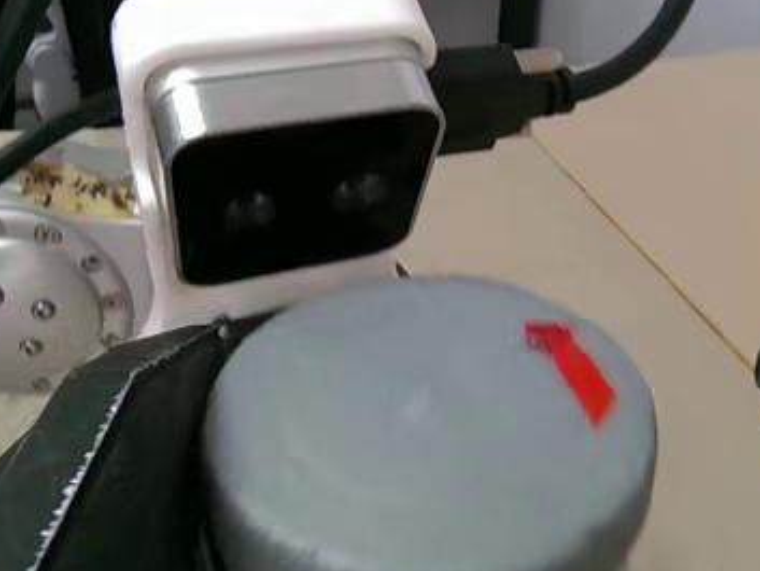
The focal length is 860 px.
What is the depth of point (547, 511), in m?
0.078
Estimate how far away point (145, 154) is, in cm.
12.2
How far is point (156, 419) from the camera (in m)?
0.076
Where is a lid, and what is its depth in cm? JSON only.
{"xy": [431, 479], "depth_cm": 8.0}
